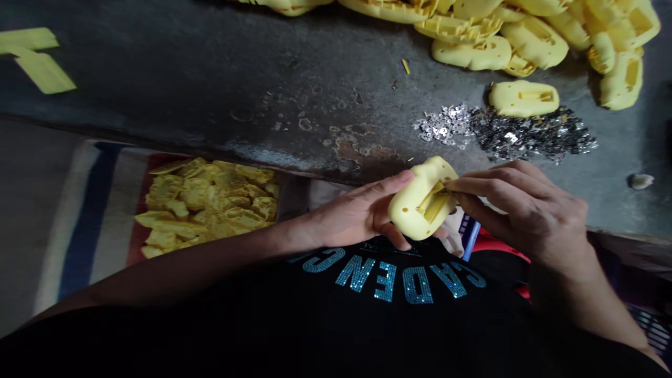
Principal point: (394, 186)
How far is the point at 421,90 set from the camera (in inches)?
9.58

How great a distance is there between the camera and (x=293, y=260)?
150mm

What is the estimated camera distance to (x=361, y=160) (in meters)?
0.223

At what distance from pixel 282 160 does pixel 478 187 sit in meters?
0.220

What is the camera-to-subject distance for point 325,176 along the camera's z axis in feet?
0.705

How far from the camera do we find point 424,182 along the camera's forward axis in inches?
5.90

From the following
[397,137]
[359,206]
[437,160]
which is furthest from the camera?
[397,137]

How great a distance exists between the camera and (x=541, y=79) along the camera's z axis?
0.278 meters

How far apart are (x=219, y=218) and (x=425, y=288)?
0.709 meters

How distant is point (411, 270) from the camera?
16.0 cm

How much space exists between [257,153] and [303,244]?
0.156m

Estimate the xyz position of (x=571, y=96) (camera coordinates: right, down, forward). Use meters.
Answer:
(0.297, -0.201, 0.285)

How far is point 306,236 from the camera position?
0.511ft

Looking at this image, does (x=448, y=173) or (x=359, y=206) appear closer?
(x=359, y=206)

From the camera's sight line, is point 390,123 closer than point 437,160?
No

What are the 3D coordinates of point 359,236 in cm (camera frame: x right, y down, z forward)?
(-3.6, 6.9, 17.8)

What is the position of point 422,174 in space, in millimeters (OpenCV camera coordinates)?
(26, -16, 153)

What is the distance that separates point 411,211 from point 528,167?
0.105 meters

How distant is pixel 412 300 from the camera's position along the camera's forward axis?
138mm

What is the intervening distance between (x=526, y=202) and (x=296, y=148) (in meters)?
0.244

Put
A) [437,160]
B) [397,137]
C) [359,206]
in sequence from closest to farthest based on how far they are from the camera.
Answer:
[359,206]
[437,160]
[397,137]

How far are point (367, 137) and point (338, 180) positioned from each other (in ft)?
0.278
